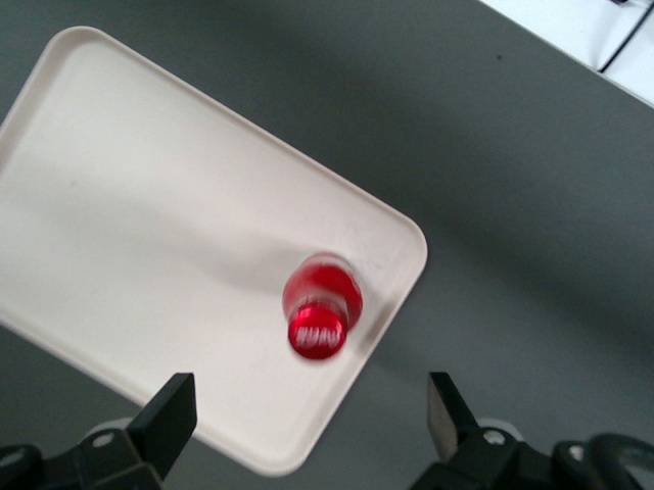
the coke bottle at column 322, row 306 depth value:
8.2 in.
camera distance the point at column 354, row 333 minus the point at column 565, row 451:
11.0 in.
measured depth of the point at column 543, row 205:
14.7 in.
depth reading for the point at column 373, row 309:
14.6 in.
